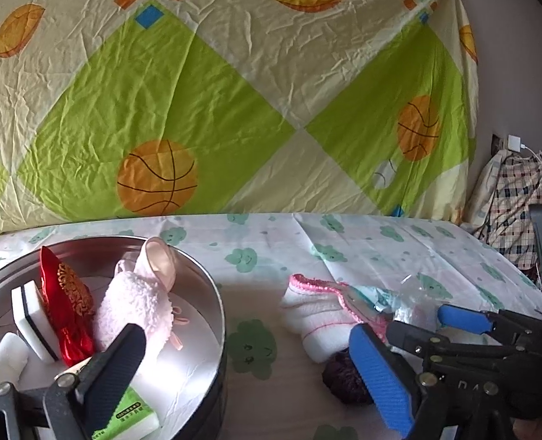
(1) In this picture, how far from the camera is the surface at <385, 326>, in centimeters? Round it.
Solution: 19 centimeters
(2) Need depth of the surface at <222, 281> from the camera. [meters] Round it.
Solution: 0.29 meters
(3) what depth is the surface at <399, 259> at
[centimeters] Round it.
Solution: 37 centimeters
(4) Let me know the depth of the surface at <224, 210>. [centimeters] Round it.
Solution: 49 centimeters
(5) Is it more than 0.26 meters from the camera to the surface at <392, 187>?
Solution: Yes
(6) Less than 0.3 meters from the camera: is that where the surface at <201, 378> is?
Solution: Yes
